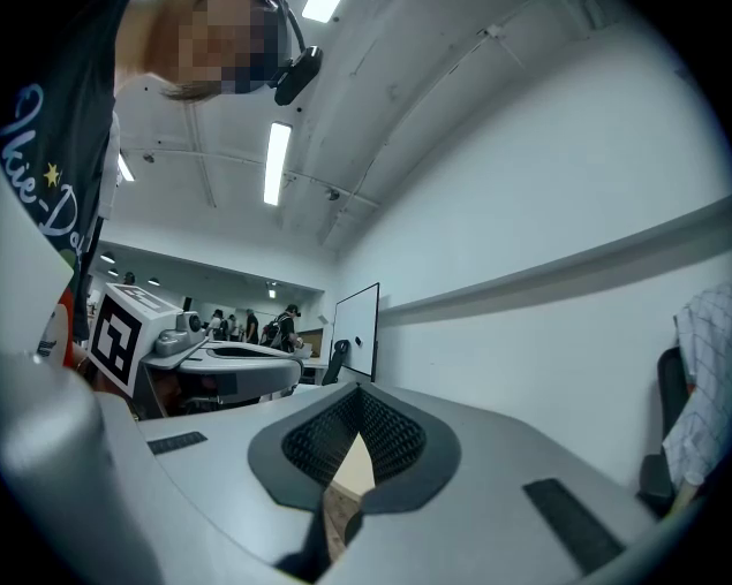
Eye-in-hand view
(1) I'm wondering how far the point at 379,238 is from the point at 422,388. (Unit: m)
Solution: 1.70 metres
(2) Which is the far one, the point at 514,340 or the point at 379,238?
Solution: The point at 379,238
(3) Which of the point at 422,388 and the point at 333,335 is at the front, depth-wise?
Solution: The point at 422,388
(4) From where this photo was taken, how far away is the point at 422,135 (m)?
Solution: 1.33 metres
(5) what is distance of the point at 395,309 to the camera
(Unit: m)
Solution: 1.65 metres
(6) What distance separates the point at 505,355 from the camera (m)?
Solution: 0.78 metres
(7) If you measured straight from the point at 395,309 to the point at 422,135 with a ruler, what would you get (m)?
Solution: 1.80 metres
